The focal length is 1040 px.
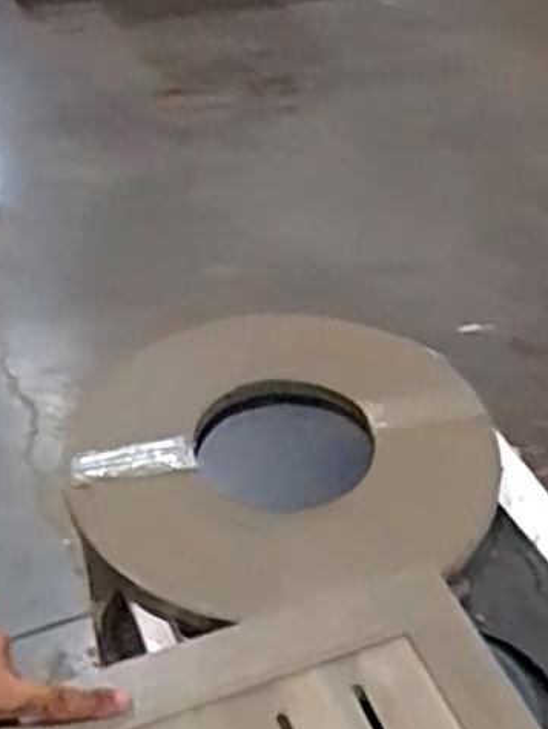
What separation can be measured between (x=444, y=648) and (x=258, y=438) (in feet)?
1.14

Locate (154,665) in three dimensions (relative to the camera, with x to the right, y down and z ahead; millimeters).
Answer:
(-84, 212, 741)

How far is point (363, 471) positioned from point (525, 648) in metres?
0.24

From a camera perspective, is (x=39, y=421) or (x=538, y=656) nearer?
(x=538, y=656)

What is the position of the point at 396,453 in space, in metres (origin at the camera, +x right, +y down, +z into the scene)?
(0.118, 0.086, 0.993)

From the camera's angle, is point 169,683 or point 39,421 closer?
point 169,683

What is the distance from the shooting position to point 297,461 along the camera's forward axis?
40.11 inches

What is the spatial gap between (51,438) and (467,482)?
137.8 cm

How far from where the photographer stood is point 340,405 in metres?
1.04

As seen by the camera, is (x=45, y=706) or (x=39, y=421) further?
(x=39, y=421)

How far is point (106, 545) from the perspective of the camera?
0.89m

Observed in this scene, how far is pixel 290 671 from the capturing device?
28.85 inches

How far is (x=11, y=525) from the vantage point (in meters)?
1.95

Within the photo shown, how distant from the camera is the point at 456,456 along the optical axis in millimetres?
975

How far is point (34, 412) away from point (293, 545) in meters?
1.43

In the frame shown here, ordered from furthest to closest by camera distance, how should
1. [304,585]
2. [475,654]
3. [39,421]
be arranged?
[39,421] > [304,585] > [475,654]

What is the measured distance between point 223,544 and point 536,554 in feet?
0.94

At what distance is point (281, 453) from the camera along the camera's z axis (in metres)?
1.03

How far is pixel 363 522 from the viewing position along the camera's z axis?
89.0cm

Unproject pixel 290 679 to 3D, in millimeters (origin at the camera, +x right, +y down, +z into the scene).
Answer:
(12, 220, 728)

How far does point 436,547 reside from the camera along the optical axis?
0.82m

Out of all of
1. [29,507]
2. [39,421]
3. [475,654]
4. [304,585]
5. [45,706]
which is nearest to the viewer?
[45,706]

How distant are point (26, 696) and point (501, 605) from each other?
40.3 cm
